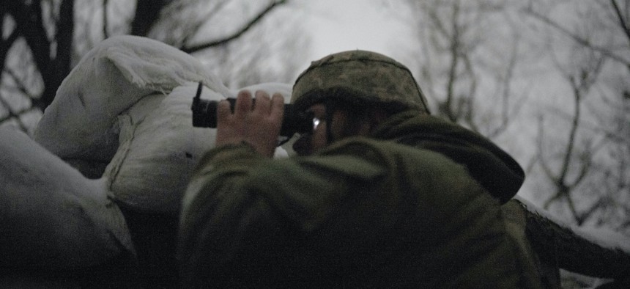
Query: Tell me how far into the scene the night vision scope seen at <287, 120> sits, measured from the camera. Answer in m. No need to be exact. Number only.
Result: 1.61
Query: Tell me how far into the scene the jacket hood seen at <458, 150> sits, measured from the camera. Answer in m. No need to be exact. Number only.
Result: 1.55
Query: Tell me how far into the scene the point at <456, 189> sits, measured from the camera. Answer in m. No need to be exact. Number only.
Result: 1.45
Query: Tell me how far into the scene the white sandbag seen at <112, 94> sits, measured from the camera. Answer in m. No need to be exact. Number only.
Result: 1.89
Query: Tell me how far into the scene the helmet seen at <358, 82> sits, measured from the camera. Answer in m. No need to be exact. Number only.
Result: 1.82
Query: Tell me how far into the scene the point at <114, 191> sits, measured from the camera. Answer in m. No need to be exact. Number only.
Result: 1.71
